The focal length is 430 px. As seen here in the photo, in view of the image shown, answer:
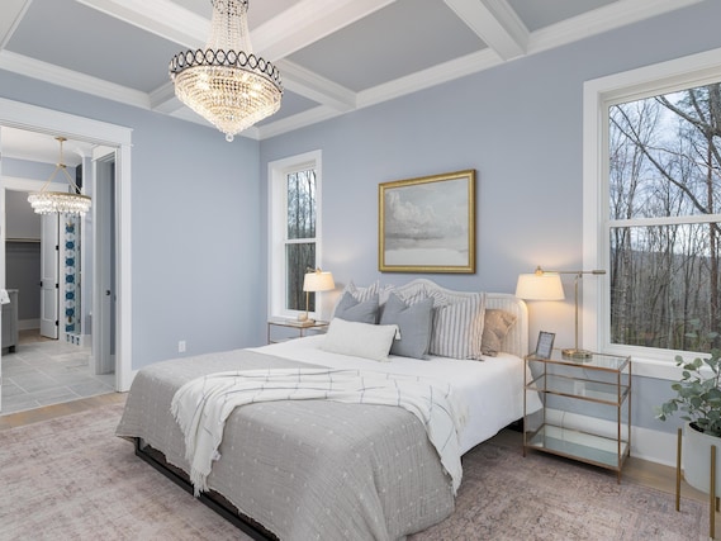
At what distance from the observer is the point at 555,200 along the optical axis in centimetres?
305

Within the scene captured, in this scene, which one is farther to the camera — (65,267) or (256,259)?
(65,267)

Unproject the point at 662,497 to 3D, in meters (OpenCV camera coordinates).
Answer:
(1.63, 1.22, 2.26)

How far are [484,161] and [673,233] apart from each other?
140cm

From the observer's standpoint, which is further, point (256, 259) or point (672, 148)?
point (256, 259)

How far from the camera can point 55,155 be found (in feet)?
21.1

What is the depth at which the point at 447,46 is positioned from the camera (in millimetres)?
3275

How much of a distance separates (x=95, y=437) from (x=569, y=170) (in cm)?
388

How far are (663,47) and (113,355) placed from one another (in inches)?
229

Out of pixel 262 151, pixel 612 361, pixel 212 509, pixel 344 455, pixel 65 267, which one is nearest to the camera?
pixel 344 455

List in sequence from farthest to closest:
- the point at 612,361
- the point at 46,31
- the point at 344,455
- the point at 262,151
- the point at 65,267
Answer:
the point at 65,267 → the point at 262,151 → the point at 46,31 → the point at 612,361 → the point at 344,455

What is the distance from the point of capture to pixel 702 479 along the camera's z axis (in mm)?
1967

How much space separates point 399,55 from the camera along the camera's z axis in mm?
3434

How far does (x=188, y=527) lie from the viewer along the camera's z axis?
2075 mm

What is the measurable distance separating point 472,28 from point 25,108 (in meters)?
3.57

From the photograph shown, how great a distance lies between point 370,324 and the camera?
3204 mm

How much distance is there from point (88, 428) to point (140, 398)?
989 mm

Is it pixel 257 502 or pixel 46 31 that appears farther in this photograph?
pixel 46 31

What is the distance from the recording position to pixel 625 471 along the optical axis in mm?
2536

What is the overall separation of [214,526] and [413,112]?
341cm

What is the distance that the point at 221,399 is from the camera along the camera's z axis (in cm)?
214

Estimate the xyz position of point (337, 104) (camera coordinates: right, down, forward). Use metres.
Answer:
(-0.22, -1.60, 4.17)

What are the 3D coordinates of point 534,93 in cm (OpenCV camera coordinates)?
(129, -131, 314)
